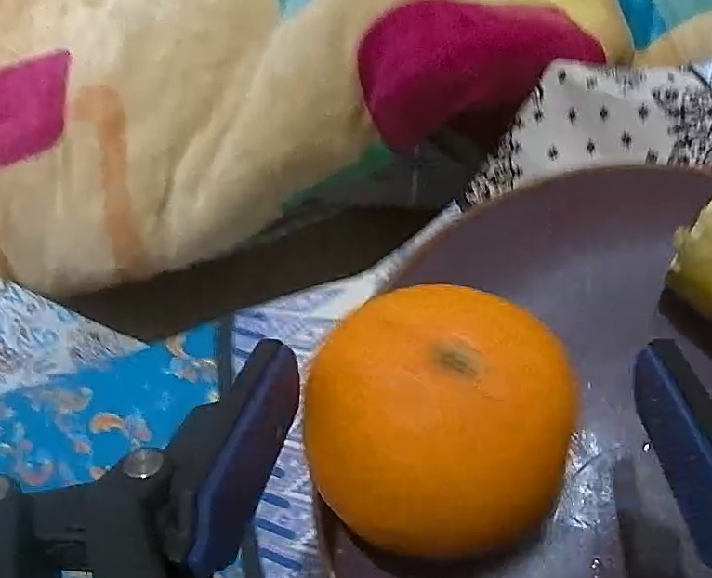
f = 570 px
Question: Where along the depth axis is the spot at pixel (224, 149), counting from the camera?
Options: 12.9 in | 21.1 in
Answer: 12.9 in

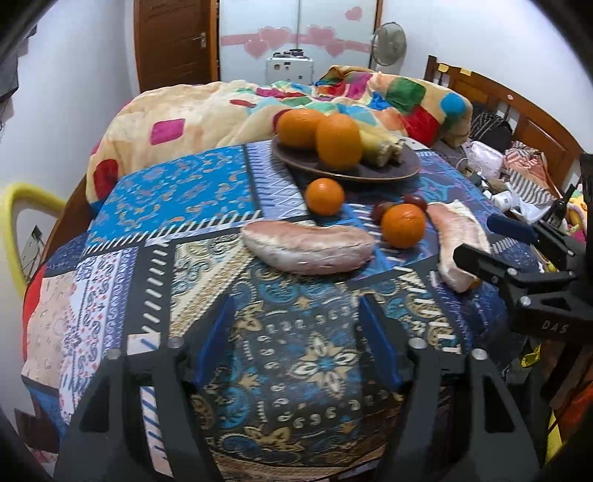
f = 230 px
Question: Where along the depth axis is the spot at pixel (215, 358), counting from the camera?
Options: 1.7 in | 2.9 in
Answer: 2.9 in

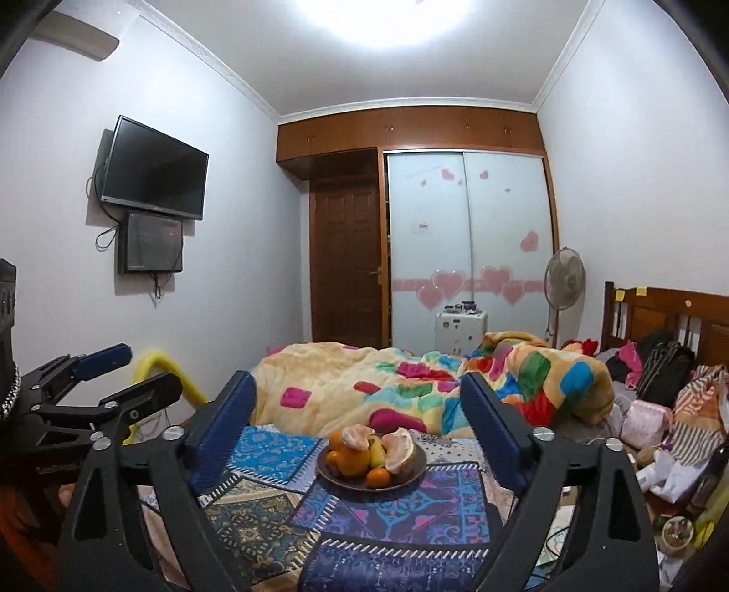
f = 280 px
Question: Where along the depth axis is the spot at pixel (231, 158), counting from the camera?
Options: 102.4 in | 70.0 in
Answer: 70.0 in

